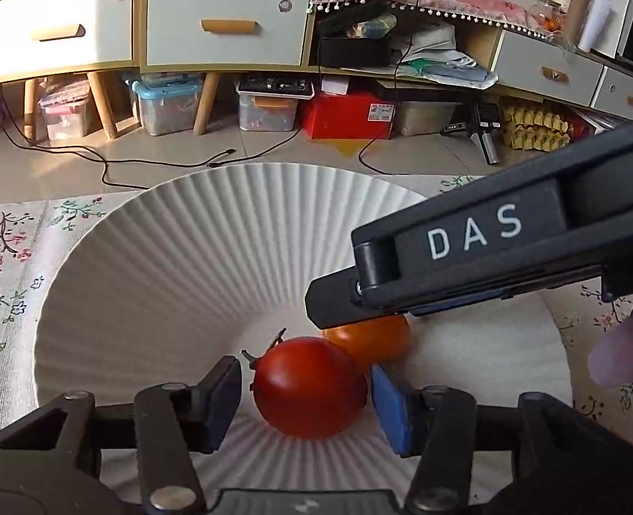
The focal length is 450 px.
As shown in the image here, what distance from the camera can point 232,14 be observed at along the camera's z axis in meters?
0.856

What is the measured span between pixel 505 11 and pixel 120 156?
3.548 feet

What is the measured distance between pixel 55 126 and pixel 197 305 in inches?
39.96

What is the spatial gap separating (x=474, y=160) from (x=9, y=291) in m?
1.194

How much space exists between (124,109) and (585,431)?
3.853 feet

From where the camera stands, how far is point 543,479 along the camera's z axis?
58mm

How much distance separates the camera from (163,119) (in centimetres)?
101.7

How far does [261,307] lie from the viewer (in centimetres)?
20.5

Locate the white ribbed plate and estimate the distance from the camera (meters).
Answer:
[176,262], 0.195 meters

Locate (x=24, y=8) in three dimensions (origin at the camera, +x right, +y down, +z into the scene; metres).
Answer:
(-0.619, -0.537, 0.691)

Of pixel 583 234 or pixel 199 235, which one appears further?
pixel 199 235

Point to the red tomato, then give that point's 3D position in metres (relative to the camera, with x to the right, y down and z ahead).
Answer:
[308,386], at (-0.002, 0.042, 0.142)

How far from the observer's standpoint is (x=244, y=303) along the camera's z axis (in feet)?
0.665

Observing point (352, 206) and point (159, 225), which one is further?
point (352, 206)

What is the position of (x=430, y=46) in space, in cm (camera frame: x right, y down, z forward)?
(30.4, -55.6, 105.9)

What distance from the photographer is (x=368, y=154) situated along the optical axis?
1103mm

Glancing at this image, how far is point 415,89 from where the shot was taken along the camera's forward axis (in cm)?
111.3

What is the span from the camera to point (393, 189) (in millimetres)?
237

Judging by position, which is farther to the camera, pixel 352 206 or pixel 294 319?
pixel 352 206
